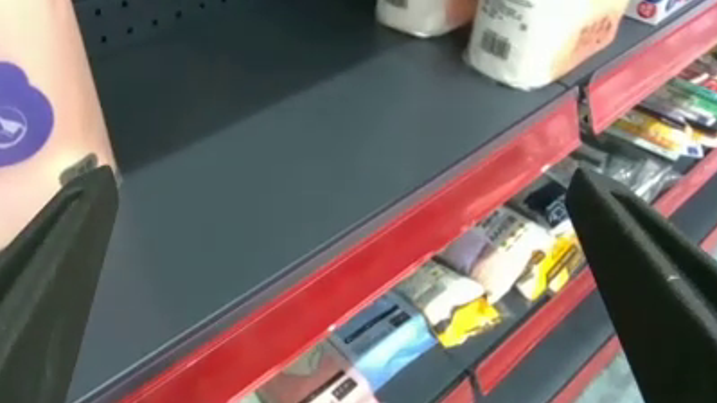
- For the spot at pixel [644, 170] and the spot at pixel [53, 83], which is farther from the camera?
= spot at pixel [644, 170]
- For the spot at pixel [712, 157] and the spot at pixel [0, 391], which is farther from the camera?
= spot at pixel [712, 157]
- For the spot at pixel [241, 126] and the spot at pixel [457, 337], which is farther from the camera?
= spot at pixel [457, 337]
- The spot at pixel [457, 337] and the spot at pixel [53, 83]: distance in m?
= 0.631
